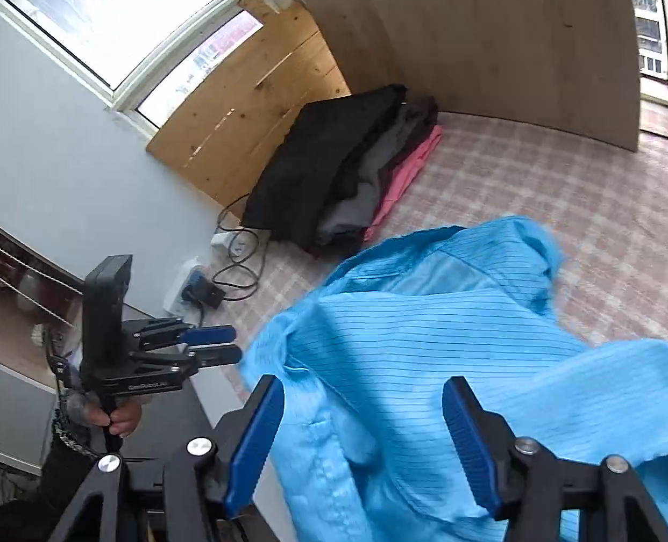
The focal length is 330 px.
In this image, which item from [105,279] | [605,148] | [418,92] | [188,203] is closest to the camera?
[105,279]

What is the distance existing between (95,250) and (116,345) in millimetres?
476

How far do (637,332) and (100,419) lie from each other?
0.479 metres

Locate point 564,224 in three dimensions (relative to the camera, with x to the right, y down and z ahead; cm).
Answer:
(24.3, -5.5, 28.9)

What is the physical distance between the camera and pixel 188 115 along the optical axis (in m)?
0.557

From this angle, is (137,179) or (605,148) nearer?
(605,148)

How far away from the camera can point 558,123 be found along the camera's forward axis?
33.6 cm

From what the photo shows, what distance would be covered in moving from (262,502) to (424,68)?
0.674 meters

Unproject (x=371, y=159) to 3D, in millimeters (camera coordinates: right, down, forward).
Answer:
(45, -142, 401)

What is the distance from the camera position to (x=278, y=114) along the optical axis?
64.6cm

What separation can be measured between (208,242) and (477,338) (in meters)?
0.623

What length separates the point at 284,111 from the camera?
0.650 meters

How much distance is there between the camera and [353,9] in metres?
0.433

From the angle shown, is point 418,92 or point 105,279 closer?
point 105,279

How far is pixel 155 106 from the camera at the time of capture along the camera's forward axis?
0.542 metres

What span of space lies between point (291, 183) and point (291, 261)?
0.133m

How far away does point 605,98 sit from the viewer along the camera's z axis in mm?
248

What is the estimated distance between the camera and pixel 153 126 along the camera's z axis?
556 millimetres

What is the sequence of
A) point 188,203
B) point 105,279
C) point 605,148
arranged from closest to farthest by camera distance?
point 105,279 < point 605,148 < point 188,203

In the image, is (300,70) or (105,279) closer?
(105,279)

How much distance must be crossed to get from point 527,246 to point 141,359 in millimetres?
368

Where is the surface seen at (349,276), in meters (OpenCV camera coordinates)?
(0.019, 0.006, 0.403)

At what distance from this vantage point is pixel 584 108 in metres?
0.285
